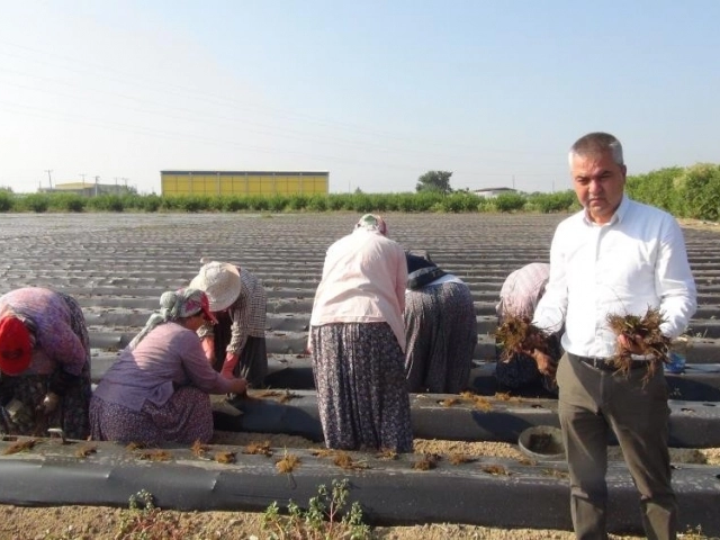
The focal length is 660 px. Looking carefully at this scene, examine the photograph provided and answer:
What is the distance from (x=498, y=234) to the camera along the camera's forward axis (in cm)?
1449

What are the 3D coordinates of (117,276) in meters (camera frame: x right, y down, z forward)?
(-2.91, 0.07, 7.88)

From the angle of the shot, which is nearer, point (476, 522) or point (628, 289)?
point (628, 289)

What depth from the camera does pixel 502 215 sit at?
92.3 feet

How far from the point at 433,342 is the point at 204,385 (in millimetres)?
1329

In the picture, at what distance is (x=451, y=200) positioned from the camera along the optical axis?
109ft

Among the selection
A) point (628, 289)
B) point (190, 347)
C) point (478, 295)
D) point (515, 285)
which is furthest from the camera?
point (478, 295)

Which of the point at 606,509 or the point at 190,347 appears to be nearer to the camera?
the point at 606,509

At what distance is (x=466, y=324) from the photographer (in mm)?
3732

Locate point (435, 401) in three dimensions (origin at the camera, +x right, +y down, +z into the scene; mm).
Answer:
(388, 671, 3381)

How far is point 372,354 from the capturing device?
8.83 ft

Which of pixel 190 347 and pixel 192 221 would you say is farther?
pixel 192 221

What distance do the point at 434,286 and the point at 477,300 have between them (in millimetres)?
2623

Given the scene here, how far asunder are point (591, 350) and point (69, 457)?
2.04 metres

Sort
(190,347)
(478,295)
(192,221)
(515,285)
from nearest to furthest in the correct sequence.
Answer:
(190,347), (515,285), (478,295), (192,221)

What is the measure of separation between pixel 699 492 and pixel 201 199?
1394 inches

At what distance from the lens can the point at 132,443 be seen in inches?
108

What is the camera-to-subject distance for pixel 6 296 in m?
2.97

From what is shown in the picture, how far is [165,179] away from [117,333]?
158 ft

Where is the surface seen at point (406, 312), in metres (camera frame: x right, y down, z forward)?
(0.26, 0.24, 3.73)

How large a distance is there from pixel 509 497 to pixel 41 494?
1763 millimetres

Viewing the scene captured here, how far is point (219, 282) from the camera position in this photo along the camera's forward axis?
342 cm

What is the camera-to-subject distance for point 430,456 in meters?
2.56
